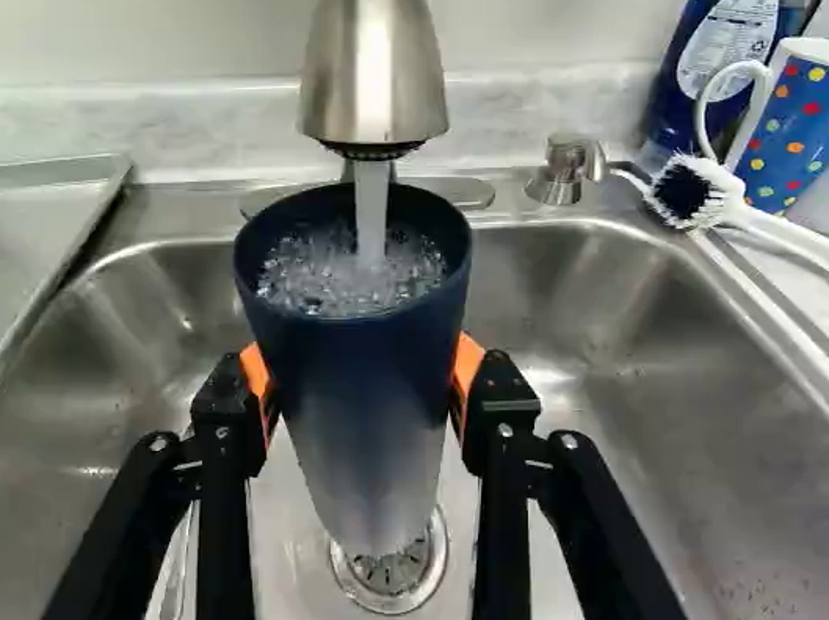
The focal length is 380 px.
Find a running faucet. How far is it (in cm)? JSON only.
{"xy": [376, 52], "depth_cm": 11.5}
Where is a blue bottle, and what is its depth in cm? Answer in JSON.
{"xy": [731, 43], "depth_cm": 32.3}
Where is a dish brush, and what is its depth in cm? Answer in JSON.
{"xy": [691, 196], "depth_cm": 32.2}
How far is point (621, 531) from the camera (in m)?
0.092
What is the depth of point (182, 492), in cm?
11.4
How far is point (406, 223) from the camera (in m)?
0.152
